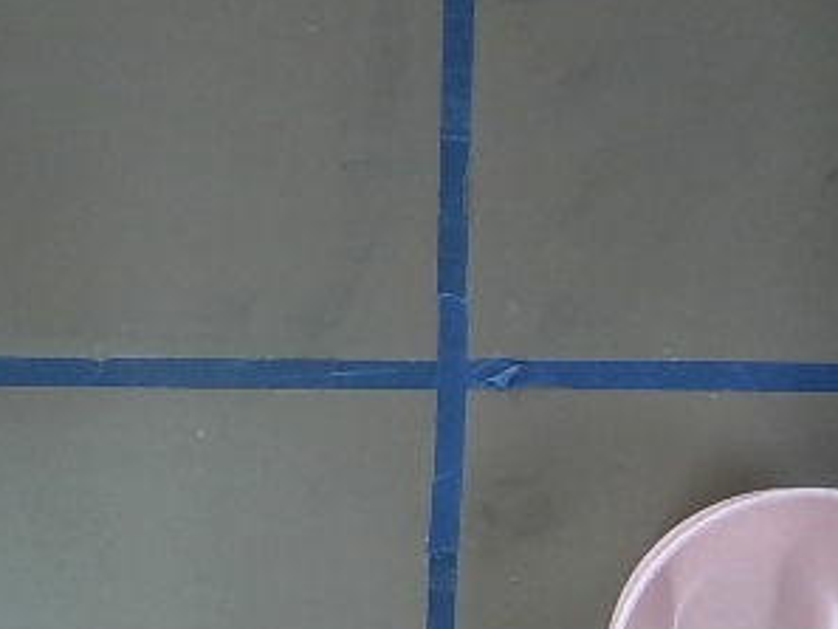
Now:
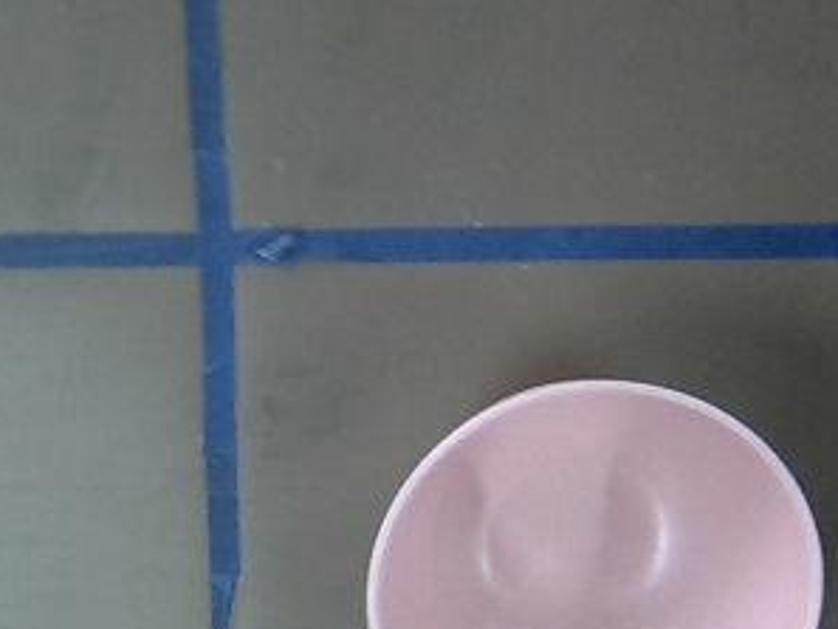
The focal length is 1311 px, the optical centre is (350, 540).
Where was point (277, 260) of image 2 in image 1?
[505, 386]
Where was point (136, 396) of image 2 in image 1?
[373, 500]
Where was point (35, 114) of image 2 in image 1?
[306, 259]
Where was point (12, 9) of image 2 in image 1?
[295, 173]
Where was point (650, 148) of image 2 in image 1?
[821, 299]
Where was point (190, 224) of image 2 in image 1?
[431, 353]
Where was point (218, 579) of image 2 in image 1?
out of view
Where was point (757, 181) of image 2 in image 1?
out of view
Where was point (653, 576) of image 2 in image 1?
out of view
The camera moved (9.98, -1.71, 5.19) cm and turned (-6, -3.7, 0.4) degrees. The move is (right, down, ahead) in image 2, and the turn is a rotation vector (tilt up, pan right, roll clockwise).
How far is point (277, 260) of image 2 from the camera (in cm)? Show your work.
In image 1: (505, 386)
Lens distortion: small
Without the rotation = (505, 386) rotated by (6, 3.7, -0.4) degrees = (594, 241)
Disparity in x = 594 - 277 = 317 px
Pixels from centre = 594 - 350 = 244 px
Depth = (focal length * move right - pixels from centre * move ahead) / disparity = (1311 * 9.98 - 244 * 5.19) / 317 = (13083.78 - 1266.36) / 317 = 11817.42 / 317 = 37.3 cm
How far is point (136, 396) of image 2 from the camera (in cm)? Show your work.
In image 1: (373, 500)
Lens distortion: small
Without the rotation = (373, 500) rotated by (6, 3.7, -0.4) degrees = (458, 361)
Disparity in x = 458 - 136 = 322 px
Pixels from centre = 458 - 350 = 108 px
Depth = (focal length * move right - pixels from centre * move ahead) / disparity = (1311 * 9.98 - 108 * 5.19) / 322 = (13083.78 - 560.52) / 322 = 12523.26 / 322 = 38.9 cm
